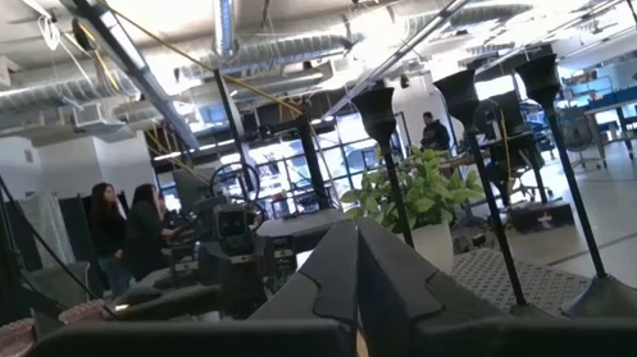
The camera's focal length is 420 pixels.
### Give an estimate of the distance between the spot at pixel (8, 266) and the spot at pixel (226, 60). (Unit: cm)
around 382.0 cm

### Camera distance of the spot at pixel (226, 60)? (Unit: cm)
around 420.7 cm

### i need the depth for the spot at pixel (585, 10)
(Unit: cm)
around 496.9 cm

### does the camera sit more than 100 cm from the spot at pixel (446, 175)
no

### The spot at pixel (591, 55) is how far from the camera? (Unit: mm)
around 4992 mm

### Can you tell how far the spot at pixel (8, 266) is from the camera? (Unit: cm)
around 66.4 cm

